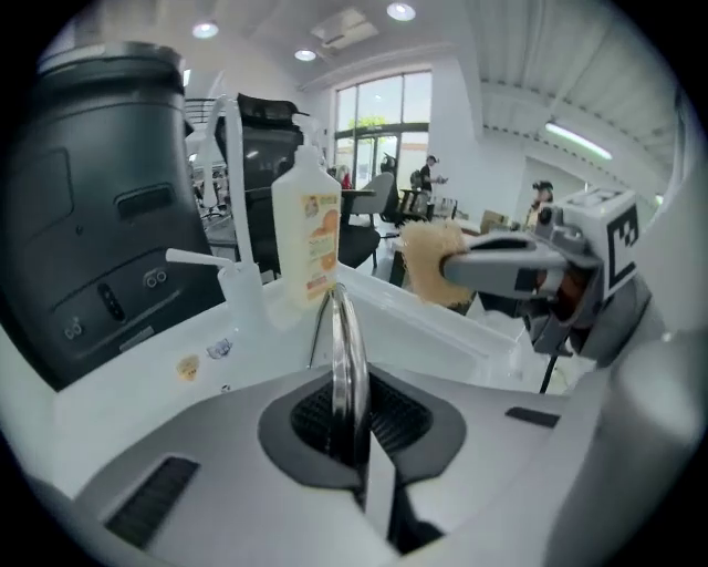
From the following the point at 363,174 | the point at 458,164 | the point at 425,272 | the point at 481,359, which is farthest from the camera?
the point at 363,174

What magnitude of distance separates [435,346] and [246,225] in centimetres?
34.5

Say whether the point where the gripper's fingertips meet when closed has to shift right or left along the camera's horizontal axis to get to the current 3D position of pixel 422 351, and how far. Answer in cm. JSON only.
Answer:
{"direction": "right", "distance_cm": 11.1}

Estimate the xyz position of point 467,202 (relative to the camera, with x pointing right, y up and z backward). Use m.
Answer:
(2.689, 1.921, -3.335)

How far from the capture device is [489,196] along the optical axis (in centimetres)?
298.2

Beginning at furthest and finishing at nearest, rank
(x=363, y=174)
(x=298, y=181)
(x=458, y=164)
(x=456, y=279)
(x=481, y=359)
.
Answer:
(x=363, y=174) > (x=458, y=164) > (x=481, y=359) > (x=298, y=181) > (x=456, y=279)

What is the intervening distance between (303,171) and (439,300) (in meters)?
0.24

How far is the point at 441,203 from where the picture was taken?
3310mm

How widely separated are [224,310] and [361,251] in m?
0.51

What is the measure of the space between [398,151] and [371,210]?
4749 millimetres

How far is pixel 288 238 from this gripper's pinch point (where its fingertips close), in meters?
0.21

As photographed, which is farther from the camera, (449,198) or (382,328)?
(449,198)

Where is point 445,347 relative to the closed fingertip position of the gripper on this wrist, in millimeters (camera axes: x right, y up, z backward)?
(151, -62, -152)

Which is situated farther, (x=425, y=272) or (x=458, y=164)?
(x=458, y=164)

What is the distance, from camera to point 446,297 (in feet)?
0.49

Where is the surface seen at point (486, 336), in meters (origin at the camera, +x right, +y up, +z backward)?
(0.242, -0.100, -0.254)

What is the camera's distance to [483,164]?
274.9 cm

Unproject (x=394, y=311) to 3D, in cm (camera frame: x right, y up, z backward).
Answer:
(7.7, -5.9, -32.3)

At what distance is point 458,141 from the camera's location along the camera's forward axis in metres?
2.84

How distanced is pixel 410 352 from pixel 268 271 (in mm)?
565

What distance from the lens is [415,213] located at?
2.05m

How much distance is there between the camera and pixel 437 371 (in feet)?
0.79

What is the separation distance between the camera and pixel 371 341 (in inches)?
11.79

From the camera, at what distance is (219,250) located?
32.69 inches

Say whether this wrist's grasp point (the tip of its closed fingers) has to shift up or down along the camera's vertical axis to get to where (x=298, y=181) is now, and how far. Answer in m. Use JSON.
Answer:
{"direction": "up", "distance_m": 0.194}

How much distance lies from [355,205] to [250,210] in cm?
62.9

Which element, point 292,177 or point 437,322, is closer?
point 292,177
